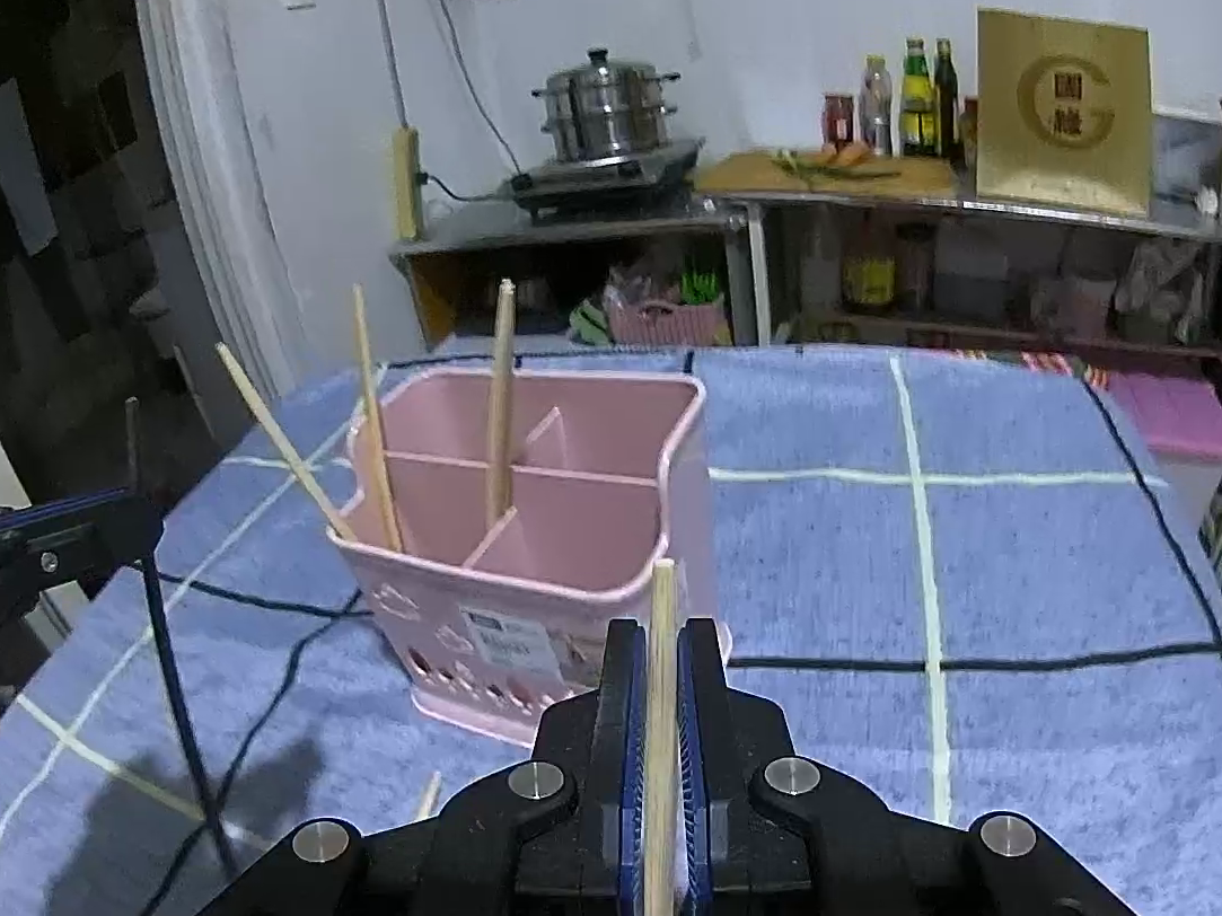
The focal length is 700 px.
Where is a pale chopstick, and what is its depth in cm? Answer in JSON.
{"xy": [260, 410], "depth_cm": 24.2}
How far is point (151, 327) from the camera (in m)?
2.118
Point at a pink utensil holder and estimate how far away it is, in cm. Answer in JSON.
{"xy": [498, 618], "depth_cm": 24.8}
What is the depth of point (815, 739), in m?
0.277
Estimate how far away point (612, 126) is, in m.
1.222
